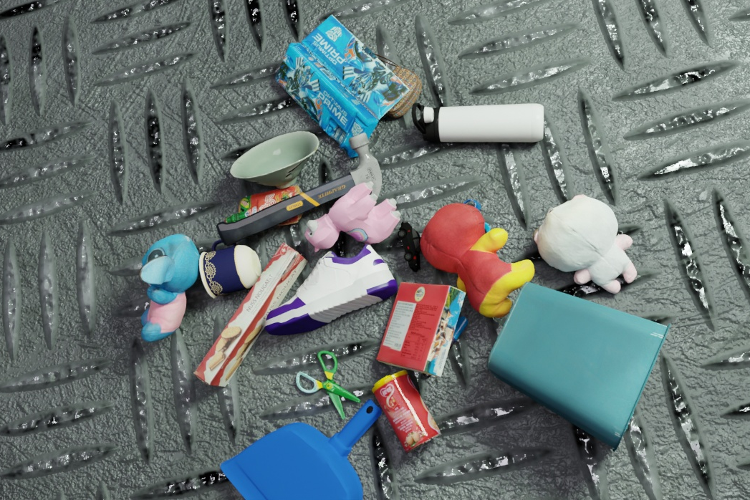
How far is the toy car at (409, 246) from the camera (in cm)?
117.4
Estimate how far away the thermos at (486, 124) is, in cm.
118.9
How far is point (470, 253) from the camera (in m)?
1.054
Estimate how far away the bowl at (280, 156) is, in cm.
123.6
